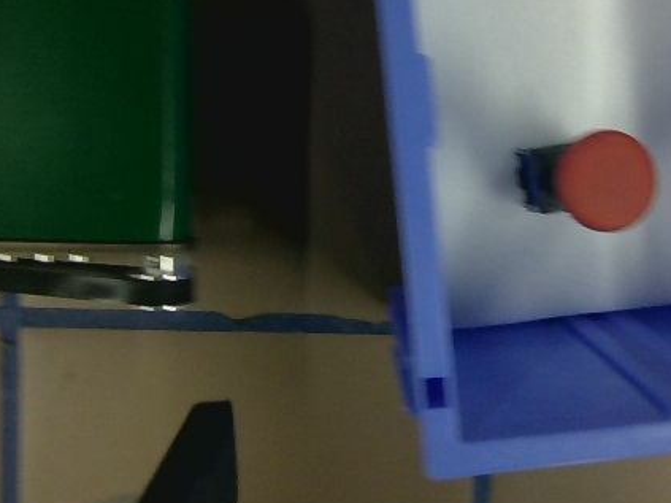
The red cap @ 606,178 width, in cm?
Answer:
4.1
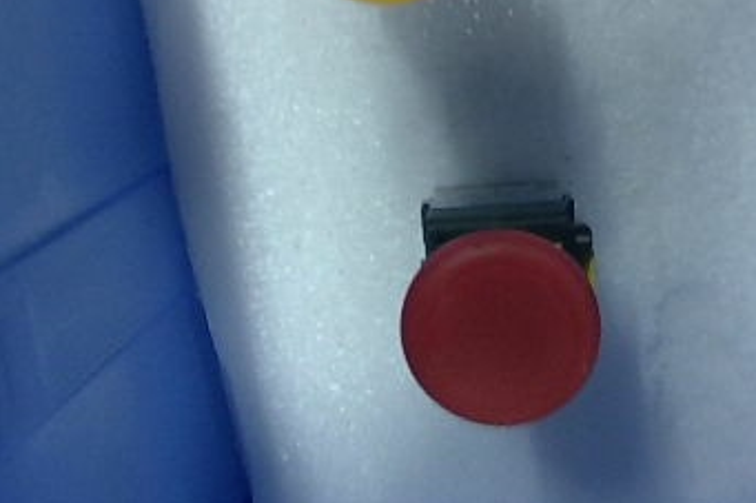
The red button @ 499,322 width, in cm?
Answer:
3.7
